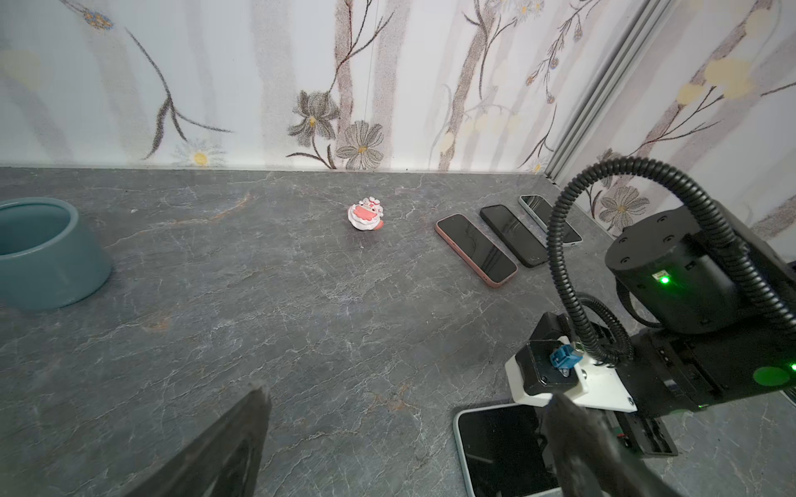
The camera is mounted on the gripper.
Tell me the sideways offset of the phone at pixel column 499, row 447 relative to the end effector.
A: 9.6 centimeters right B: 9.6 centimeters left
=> A
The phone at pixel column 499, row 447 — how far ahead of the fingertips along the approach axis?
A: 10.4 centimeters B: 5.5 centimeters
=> A
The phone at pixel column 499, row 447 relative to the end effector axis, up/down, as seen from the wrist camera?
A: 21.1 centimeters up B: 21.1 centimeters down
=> B
